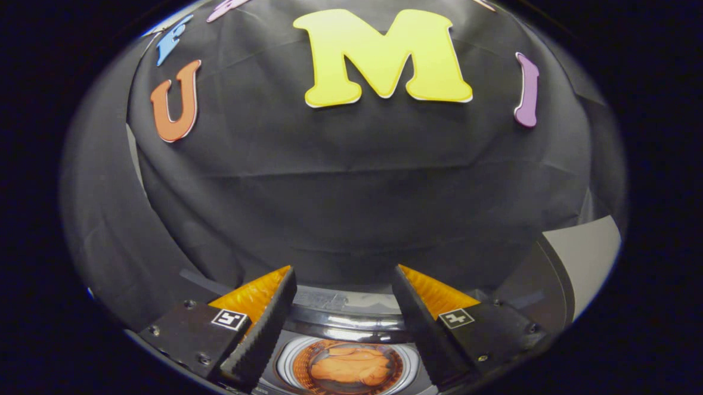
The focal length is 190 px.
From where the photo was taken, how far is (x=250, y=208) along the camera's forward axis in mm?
540

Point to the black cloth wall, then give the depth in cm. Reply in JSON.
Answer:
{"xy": [341, 176], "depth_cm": 45.3}

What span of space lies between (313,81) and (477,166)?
0.449 meters

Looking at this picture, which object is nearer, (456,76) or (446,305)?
(446,305)

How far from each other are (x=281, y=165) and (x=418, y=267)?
0.591m

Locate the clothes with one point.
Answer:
[350,366]

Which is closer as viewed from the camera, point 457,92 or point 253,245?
point 457,92

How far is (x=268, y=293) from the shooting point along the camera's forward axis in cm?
10.1

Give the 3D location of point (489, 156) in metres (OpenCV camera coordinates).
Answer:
(0.353, -0.117, 0.384)

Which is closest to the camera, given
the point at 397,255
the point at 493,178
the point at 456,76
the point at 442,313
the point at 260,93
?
the point at 442,313

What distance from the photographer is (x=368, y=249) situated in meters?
0.587

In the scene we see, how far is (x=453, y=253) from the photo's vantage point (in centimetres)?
57.2

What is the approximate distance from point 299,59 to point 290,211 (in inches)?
17.99

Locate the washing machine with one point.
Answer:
(347, 322)

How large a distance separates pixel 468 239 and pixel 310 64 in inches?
28.24

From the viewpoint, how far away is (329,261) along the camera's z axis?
64.0cm

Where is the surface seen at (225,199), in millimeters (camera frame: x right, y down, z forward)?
(-410, 7, 530)

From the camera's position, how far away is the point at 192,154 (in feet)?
1.460

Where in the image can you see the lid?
(547, 274)

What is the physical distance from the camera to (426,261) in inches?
23.57

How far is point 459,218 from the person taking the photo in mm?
493
